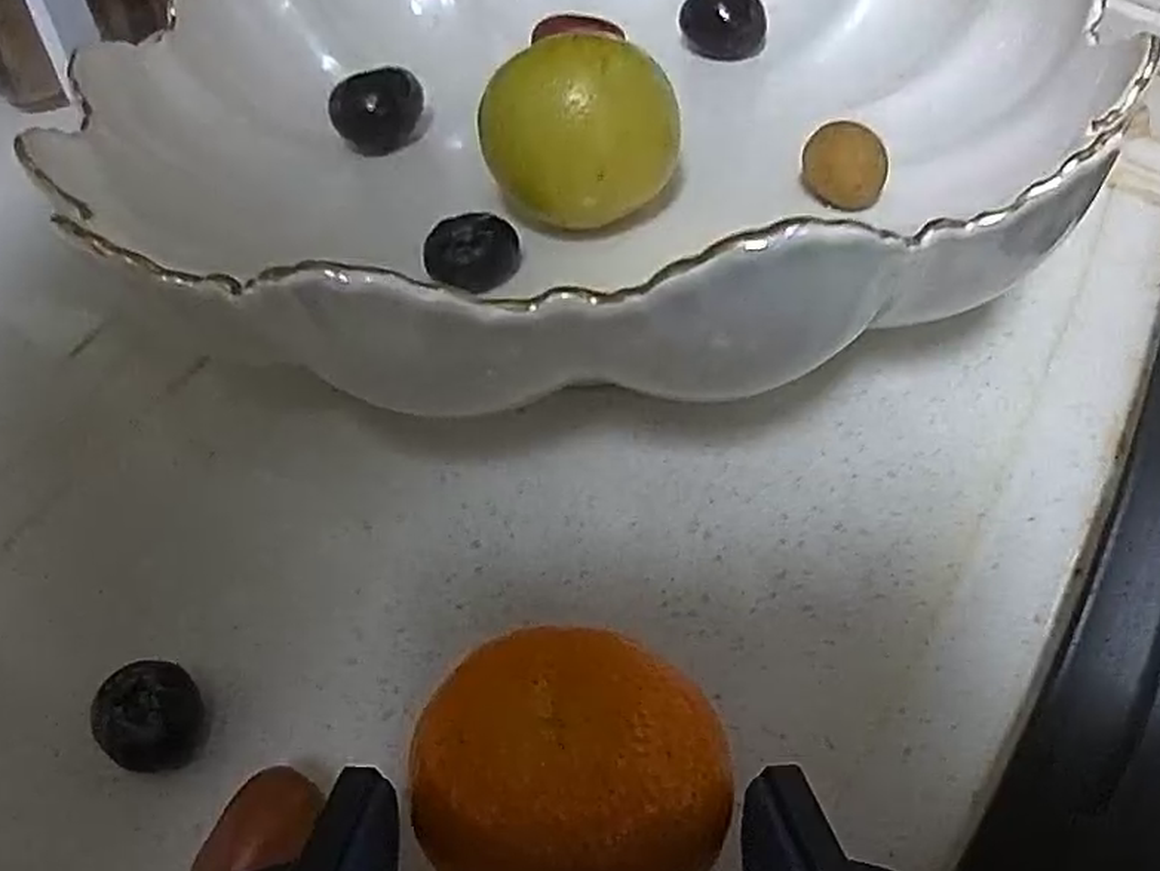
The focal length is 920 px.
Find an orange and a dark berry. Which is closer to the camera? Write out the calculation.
Orange: at (568, 769), depth ~ 11.0 cm
Dark berry: at (149, 715), depth ~ 14.8 cm
Comparison: 11.0 < 14.8
Answer: orange
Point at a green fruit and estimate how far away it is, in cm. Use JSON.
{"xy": [576, 119], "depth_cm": 19.0}
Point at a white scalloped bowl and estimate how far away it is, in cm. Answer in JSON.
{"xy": [205, 166], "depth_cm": 23.6}
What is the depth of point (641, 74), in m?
0.190
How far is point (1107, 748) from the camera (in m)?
0.132
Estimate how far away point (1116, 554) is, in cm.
15.5
